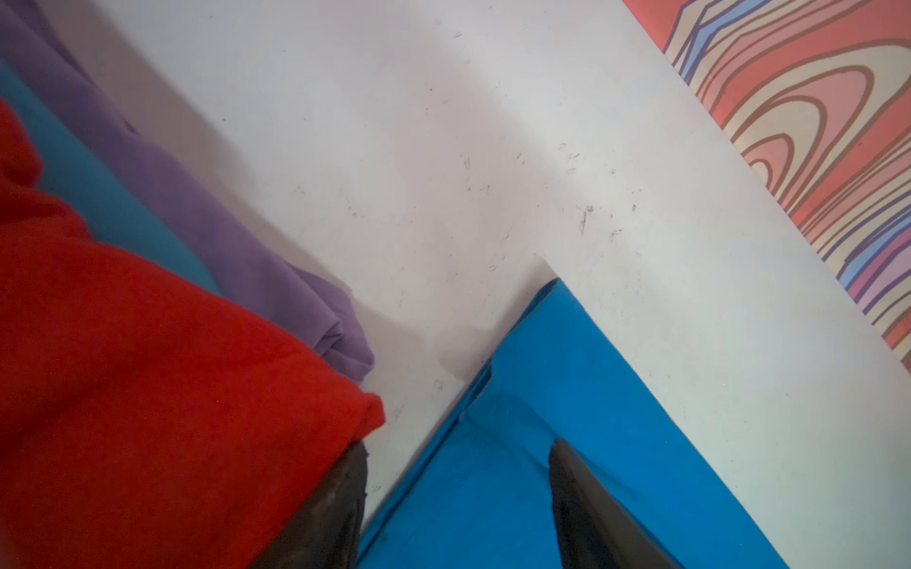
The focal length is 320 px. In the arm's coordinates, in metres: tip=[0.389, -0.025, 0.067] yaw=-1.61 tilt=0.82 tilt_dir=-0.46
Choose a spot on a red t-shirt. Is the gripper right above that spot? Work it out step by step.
Red t-shirt: pixel (147, 394)
Going straight down, the gripper lands at: (405, 432)
Gap right in the picture ≈ -0.074 m
Gap up in the picture ≈ 0.020 m
Picture right, in the arm's axes = (cos(yaw), sin(yaw)) = (cos(-1.61), sin(-1.61)) = (-0.039, -0.999)
Picture up, in the arm's axes = (-sin(yaw), cos(yaw)) = (0.999, -0.039)
Move = gap right * picture right + gap up * picture up = -0.074 * (-0.039, -0.999) + 0.020 * (0.999, -0.039) = (0.023, 0.073) m
Goal = tip + move = (0.389, -0.025) + (0.023, 0.073) = (0.412, 0.048) m
Length of the move = sqrt(0.023^2 + 0.073^2) = 0.077 m
Lined up (within 0.02 m)? 0.077 >= 0.02, so no
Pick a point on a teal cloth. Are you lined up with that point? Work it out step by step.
Teal cloth: pixel (98, 197)
Going straight down, the gripper lands at: (405, 432)
Gap right in the picture ≈ -0.100 m
Gap up in the picture ≈ 0.069 m
Picture right, in the arm's axes = (cos(yaw), sin(yaw)) = (cos(-1.61), sin(-1.61)) = (-0.039, -0.999)
Picture up, in the arm's axes = (-sin(yaw), cos(yaw)) = (0.999, -0.039)
Move = gap right * picture right + gap up * picture up = -0.100 * (-0.039, -0.999) + 0.069 * (0.999, -0.039) = (0.073, 0.097) m
Goal = tip + move = (0.389, -0.025) + (0.073, 0.097) = (0.462, 0.072) m
Length of the move = sqrt(0.073^2 + 0.097^2) = 0.121 m
Lined up (within 0.02 m)? 0.121 >= 0.02, so no
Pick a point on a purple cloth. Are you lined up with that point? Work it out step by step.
Purple cloth: pixel (237, 237)
Going straight down, the gripper lands at: (405, 432)
Gap right in the picture ≈ -0.072 m
Gap up in the picture ≈ 0.072 m
Picture right, in the arm's axes = (cos(yaw), sin(yaw)) = (cos(-1.61), sin(-1.61)) = (-0.039, -0.999)
Picture up, in the arm's axes = (-sin(yaw), cos(yaw)) = (0.999, -0.039)
Move = gap right * picture right + gap up * picture up = -0.072 * (-0.039, -0.999) + 0.072 * (0.999, -0.039) = (0.075, 0.069) m
Goal = tip + move = (0.389, -0.025) + (0.075, 0.069) = (0.464, 0.044) m
Length of the move = sqrt(0.075^2 + 0.069^2) = 0.102 m
Lined up (within 0.02 m)? 0.102 >= 0.02, so no
